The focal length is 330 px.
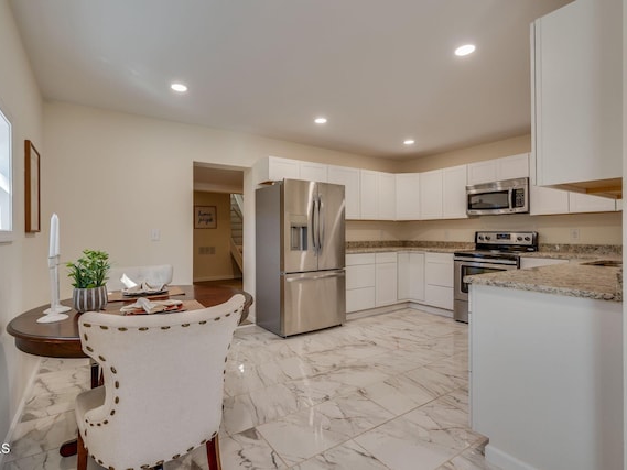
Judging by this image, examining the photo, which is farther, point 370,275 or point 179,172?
point 370,275

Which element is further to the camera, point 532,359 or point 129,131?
point 129,131

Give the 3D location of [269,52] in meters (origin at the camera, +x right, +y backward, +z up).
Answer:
(-0.31, -2.28, 1.27)

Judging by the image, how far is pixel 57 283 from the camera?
1639 mm

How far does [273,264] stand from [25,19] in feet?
9.01

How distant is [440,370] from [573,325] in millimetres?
1560

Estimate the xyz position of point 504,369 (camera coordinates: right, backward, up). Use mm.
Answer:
(947, -1665, -668)

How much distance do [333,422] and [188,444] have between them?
1005 millimetres

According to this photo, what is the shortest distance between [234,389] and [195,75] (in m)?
2.45

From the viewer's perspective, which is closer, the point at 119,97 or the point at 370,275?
the point at 119,97

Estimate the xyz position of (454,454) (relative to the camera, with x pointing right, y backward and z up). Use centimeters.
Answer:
(74, -176, -116)

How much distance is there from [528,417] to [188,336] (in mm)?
1599

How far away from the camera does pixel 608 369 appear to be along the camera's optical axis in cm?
135

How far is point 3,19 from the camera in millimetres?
1704

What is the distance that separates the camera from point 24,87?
223 centimetres

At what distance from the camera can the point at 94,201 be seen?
320cm

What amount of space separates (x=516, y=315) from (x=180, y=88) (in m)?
2.94

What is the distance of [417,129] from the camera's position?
4.01 metres

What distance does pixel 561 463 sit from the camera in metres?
1.48

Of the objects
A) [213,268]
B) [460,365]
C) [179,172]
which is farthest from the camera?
[213,268]

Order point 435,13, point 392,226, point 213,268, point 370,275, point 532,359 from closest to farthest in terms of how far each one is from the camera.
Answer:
1. point 532,359
2. point 435,13
3. point 370,275
4. point 392,226
5. point 213,268

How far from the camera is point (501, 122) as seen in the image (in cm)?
377

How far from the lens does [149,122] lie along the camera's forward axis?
3493mm
